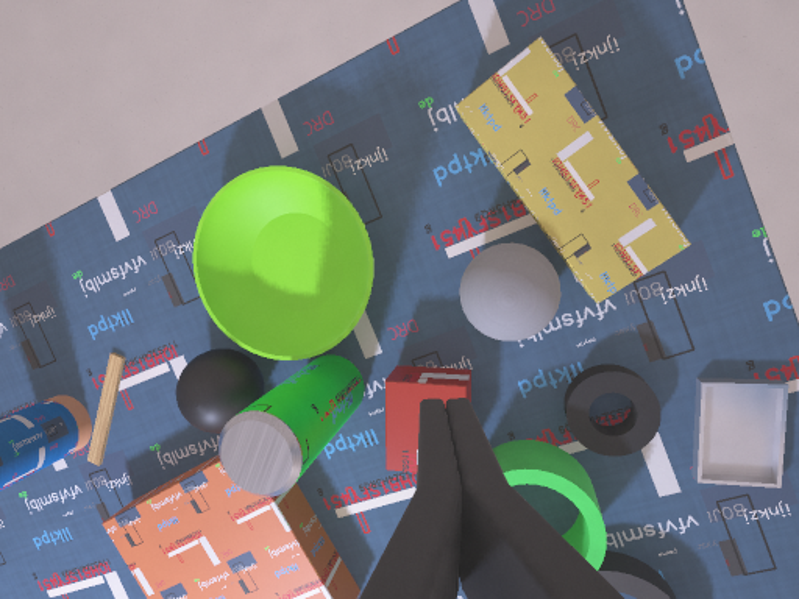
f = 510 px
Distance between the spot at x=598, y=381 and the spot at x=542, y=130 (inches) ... 6.9
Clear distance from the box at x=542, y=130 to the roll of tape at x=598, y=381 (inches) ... 2.1
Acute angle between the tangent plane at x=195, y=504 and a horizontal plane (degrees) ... 0
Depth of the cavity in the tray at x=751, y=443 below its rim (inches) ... 0.3
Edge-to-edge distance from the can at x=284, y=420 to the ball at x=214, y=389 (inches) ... 0.9
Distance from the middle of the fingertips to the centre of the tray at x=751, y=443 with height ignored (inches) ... 7.8
